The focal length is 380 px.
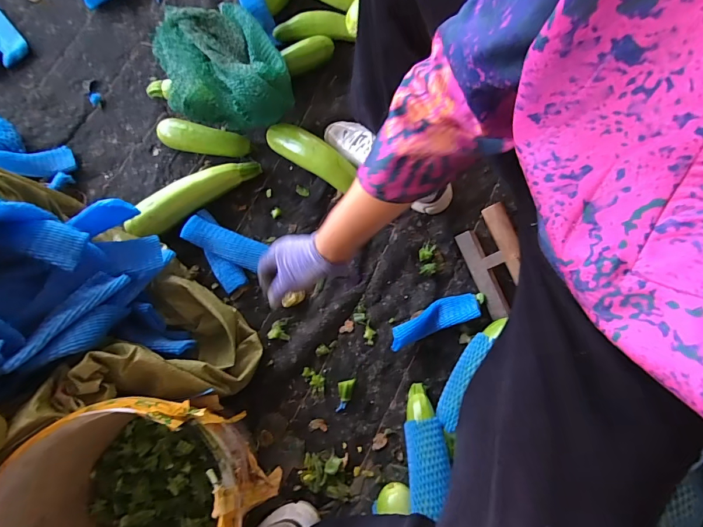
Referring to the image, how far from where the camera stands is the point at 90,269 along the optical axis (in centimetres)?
51.6

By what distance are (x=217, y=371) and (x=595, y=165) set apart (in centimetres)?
52.9

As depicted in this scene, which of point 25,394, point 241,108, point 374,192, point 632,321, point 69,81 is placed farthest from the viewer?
point 69,81

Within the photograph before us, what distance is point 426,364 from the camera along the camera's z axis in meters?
0.648

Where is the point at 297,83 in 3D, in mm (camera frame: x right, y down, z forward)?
(-109, -361, 751)

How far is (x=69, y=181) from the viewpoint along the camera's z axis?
709 mm

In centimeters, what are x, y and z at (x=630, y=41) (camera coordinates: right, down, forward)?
(12.9, -10.3, 17.5)

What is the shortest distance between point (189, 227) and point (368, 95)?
371 mm

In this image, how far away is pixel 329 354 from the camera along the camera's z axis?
2.139 feet

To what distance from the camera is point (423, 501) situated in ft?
1.689

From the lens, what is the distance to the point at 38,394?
42.2 centimetres

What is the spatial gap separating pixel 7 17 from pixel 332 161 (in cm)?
77.2

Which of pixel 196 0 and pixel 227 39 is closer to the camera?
pixel 227 39

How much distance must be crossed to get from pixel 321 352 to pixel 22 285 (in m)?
0.420

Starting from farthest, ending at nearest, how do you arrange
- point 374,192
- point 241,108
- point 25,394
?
point 241,108 > point 25,394 > point 374,192

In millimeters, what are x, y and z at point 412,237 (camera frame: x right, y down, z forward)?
(112, -47, 688)

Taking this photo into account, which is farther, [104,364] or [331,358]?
[331,358]

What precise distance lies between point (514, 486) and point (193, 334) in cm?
50.1

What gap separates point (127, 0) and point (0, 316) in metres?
0.711

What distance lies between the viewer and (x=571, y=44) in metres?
0.183

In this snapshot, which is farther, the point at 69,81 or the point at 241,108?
the point at 69,81

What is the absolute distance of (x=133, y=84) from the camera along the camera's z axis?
0.769m

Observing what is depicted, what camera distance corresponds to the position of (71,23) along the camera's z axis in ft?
2.613
